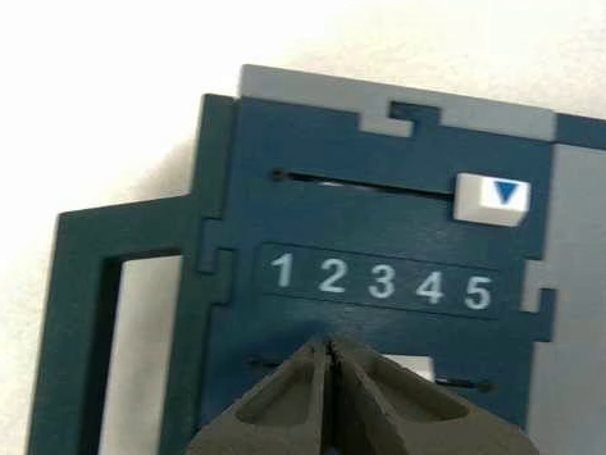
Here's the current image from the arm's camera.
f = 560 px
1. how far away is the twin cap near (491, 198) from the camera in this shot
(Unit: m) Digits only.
0.154
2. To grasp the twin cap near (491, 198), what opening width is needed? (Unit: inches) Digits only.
0.8
